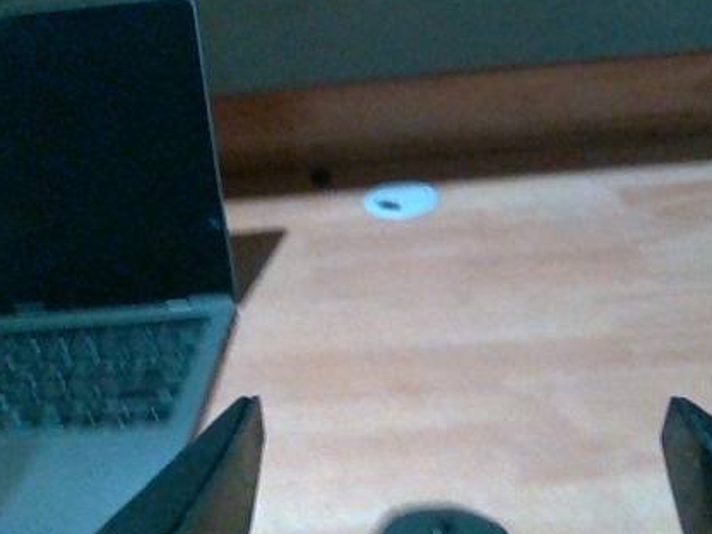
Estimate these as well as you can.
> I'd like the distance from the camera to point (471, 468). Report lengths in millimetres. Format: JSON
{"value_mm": 339}
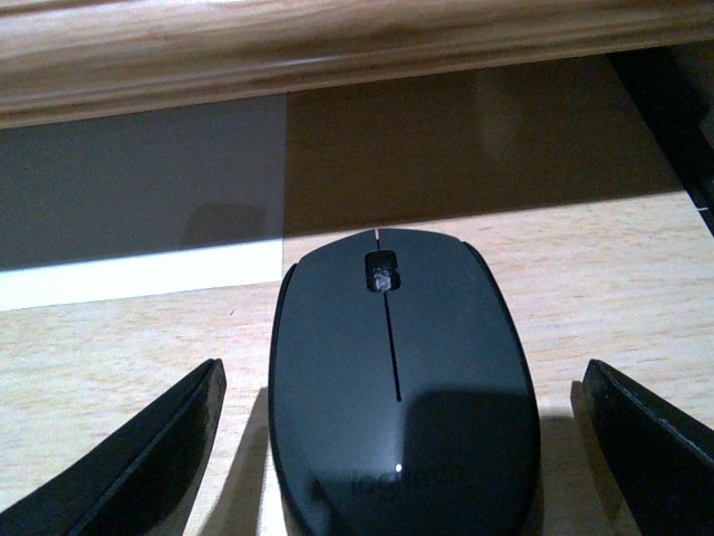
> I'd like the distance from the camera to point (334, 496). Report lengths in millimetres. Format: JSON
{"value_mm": 81}
